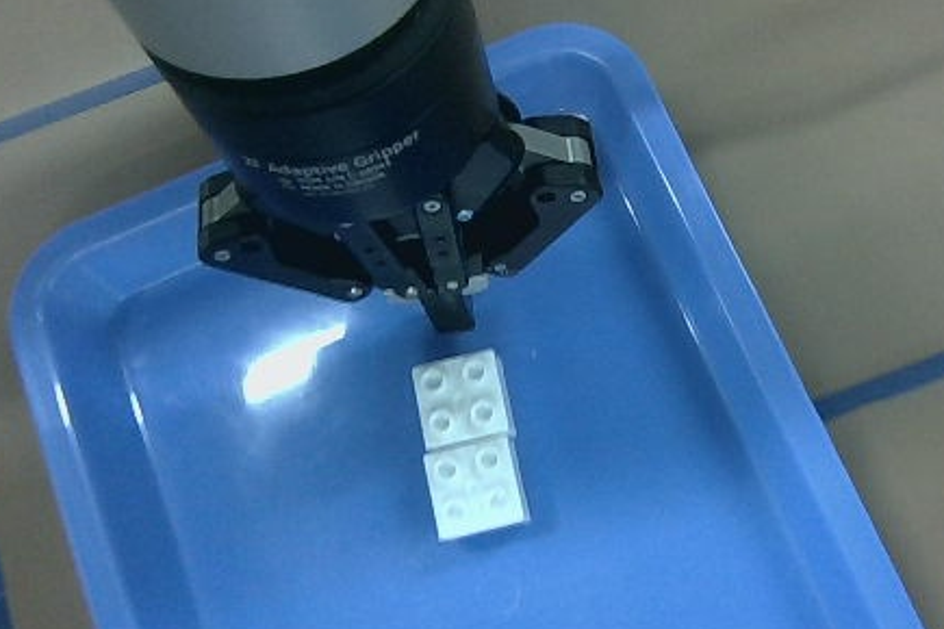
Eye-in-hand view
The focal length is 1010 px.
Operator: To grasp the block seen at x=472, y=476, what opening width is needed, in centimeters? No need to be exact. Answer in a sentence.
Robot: The real-world width of the block seen at x=472, y=476 is close to 3 cm.
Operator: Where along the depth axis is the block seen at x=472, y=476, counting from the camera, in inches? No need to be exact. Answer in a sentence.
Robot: From the lens, the block seen at x=472, y=476 is about 15 in away.
